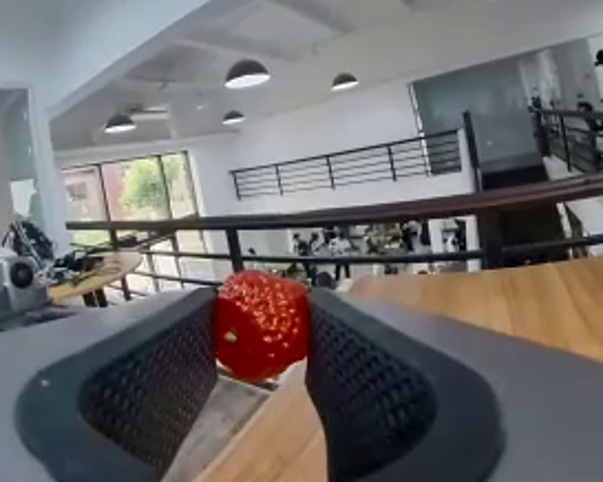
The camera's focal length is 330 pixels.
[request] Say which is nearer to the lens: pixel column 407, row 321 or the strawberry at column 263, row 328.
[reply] pixel column 407, row 321
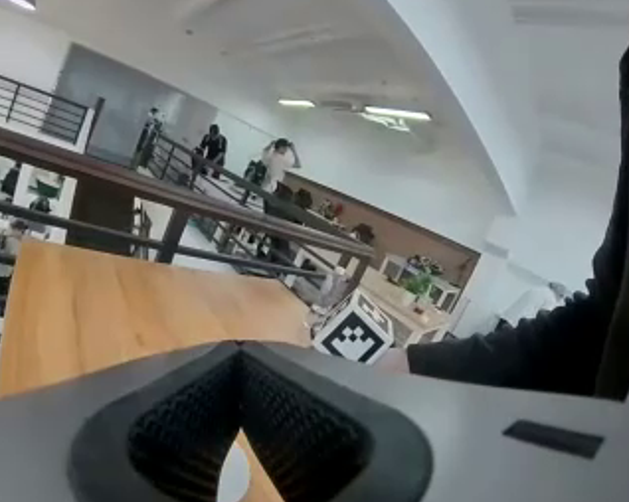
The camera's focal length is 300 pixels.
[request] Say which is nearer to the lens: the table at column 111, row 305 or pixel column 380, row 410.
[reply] pixel column 380, row 410
